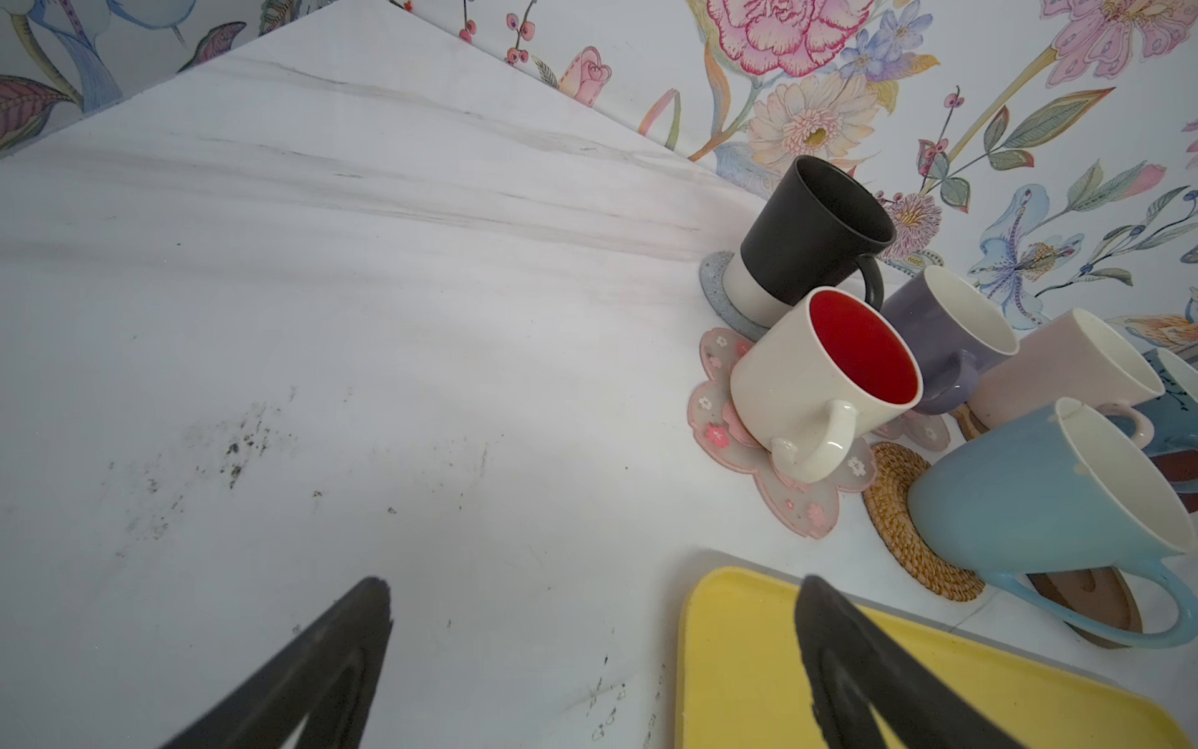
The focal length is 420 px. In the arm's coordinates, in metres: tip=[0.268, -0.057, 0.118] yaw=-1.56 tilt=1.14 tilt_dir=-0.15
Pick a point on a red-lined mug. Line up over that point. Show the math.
Red-lined mug: at (825, 378)
Spot straight below the gripper: (497, 654)
Offset right in the picture ≈ 0.154 m
Offset up in the picture ≈ 0.119 m
Picture right, in the arm's axes = (cos(yaw), sin(yaw)) = (cos(-1.56), sin(-1.56)) = (0.011, -1.000)
Picture up, in the arm's axes = (-sin(yaw), cos(yaw)) = (1.000, 0.011)
Move = offset right × picture right + offset up × picture up = 0.154 × (0.011, -1.000) + 0.119 × (1.000, 0.011) = (0.121, -0.153) m
Goal = tip + move = (0.268, -0.057) + (0.121, -0.153) = (0.389, -0.210) m
Distance to move = √(0.121² + (-0.153)²) = 0.195 m
Lined up already (within 0.02 m)? 0.195 ≥ 0.02, so no
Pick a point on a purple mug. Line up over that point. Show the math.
Purple mug: at (954, 329)
Spot straight below the gripper: (497, 654)
Offset right in the picture ≈ 0.297 m
Offset up in the picture ≈ 0.189 m
Picture right, in the arm's axes = (cos(yaw), sin(yaw)) = (cos(-1.56), sin(-1.56)) = (0.011, -1.000)
Picture up, in the arm's axes = (-sin(yaw), cos(yaw)) = (1.000, 0.011)
Move = offset right × picture right + offset up × picture up = 0.297 × (0.011, -1.000) + 0.189 × (1.000, 0.011) = (0.192, -0.295) m
Goal = tip + move = (0.268, -0.057) + (0.192, -0.295) = (0.460, -0.352) m
Distance to move = √(0.192² + (-0.295)²) = 0.352 m
Lined up already (within 0.02 m)? 0.352 ≥ 0.02, so no
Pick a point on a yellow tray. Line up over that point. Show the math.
Yellow tray: at (742, 700)
Spot straight below the gripper: (497, 654)
Offset right in the picture ≈ 0.117 m
Offset up in the picture ≈ -0.015 m
Picture right, in the arm's axes = (cos(yaw), sin(yaw)) = (cos(-1.56), sin(-1.56)) = (0.011, -1.000)
Picture up, in the arm's axes = (-sin(yaw), cos(yaw)) = (1.000, 0.011)
Move = offset right × picture right + offset up × picture up = 0.117 × (0.011, -1.000) + (-0.015) × (1.000, 0.011) = (-0.014, -0.117) m
Goal = tip + move = (0.268, -0.057) + (-0.014, -0.117) = (0.254, -0.174) m
Distance to move = √((-0.014)² + (-0.117)²) = 0.118 m
Lined up already (within 0.02 m)? 0.118 ≥ 0.02, so no
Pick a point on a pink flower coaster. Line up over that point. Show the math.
Pink flower coaster: at (805, 505)
Spot straight below the gripper: (497, 654)
Offset right in the picture ≈ 0.192 m
Offset up in the picture ≈ 0.081 m
Picture right, in the arm's axes = (cos(yaw), sin(yaw)) = (cos(-1.56), sin(-1.56)) = (0.011, -1.000)
Picture up, in the arm's axes = (-sin(yaw), cos(yaw)) = (1.000, 0.011)
Move = offset right × picture right + offset up × picture up = 0.192 × (0.011, -1.000) + 0.081 × (1.000, 0.011) = (0.083, -0.191) m
Goal = tip + move = (0.268, -0.057) + (0.083, -0.191) = (0.351, -0.248) m
Distance to move = √(0.083² + (-0.191)²) = 0.208 m
Lined up already (within 0.02 m)? 0.208 ≥ 0.02, so no
